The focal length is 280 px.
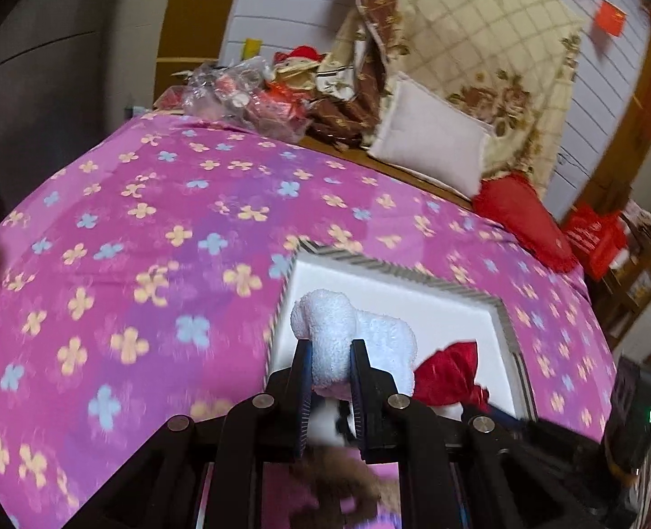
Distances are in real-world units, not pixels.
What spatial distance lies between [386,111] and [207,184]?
685mm

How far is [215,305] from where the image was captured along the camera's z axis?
0.281 metres

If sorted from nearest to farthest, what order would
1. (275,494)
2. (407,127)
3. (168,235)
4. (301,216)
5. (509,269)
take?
(275,494) → (168,235) → (301,216) → (509,269) → (407,127)

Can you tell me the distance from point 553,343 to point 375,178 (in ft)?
1.754

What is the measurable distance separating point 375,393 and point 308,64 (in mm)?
997

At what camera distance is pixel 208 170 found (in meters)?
0.465

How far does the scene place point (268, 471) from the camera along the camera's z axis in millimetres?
180

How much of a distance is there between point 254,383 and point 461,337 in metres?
0.276

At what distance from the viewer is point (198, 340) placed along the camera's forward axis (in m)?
0.247

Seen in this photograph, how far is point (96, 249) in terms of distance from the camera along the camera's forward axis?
0.276 m

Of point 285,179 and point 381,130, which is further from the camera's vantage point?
point 381,130

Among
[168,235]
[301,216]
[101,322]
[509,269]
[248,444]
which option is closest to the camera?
[248,444]

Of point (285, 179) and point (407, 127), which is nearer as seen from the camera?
point (285, 179)

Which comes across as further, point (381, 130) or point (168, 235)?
point (381, 130)

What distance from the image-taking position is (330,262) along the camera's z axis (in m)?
0.353

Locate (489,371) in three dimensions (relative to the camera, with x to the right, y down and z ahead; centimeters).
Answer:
(22.4, 14.5, 31.3)

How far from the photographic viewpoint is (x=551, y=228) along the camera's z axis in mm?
659

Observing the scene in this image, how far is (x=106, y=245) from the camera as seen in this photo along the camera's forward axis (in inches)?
11.29

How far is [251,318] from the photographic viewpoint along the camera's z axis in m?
0.284

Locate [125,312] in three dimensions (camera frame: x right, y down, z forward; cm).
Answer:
(-21.4, 4.8, 23.9)

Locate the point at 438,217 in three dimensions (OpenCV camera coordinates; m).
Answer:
(0.241, -0.102, 0.559)

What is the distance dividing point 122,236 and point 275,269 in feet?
0.731

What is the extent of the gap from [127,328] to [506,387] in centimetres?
47.4
